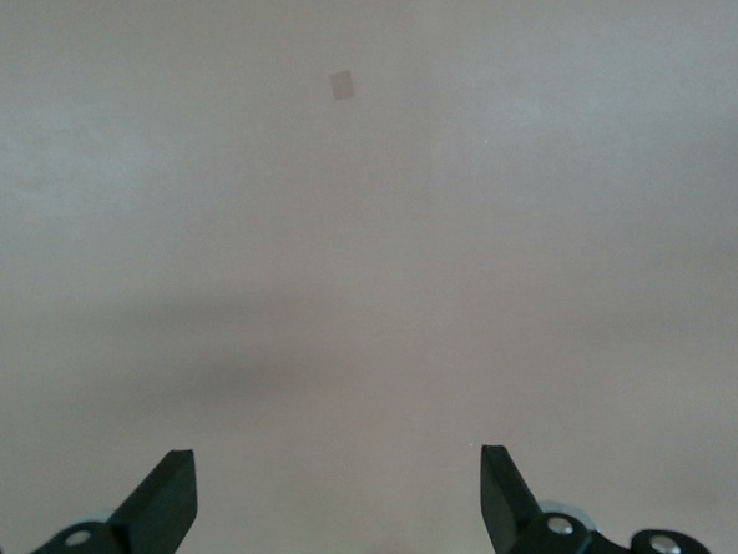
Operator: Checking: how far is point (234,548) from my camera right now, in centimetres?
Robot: The depth is 66.3 cm.
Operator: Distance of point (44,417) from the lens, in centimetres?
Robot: Around 63.0 cm.
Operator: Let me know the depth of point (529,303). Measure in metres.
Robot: Point (529,303) sits about 0.592 m away.
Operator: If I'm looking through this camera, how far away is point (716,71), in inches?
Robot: About 21.2 in.
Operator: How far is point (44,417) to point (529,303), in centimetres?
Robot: Around 64.1 cm, point to point.
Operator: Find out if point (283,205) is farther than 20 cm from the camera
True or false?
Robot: true
